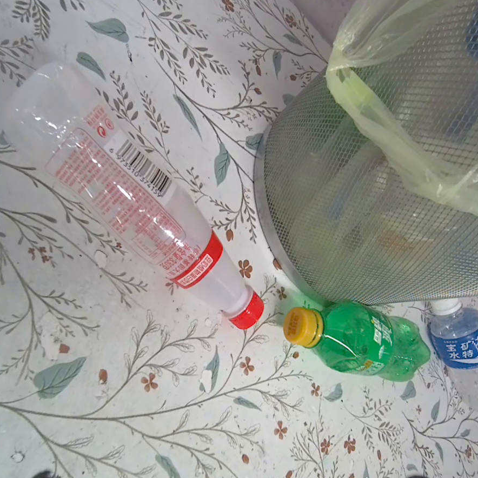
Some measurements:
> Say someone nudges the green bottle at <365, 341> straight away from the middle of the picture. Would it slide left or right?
Right.
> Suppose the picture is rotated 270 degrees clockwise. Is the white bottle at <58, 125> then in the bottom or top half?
Bottom.
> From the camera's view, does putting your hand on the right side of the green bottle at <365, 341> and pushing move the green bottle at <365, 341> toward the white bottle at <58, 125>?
Yes.
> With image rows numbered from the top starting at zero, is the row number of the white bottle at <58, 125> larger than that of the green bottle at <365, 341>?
No.
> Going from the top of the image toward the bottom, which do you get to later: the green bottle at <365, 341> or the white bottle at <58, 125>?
The green bottle.
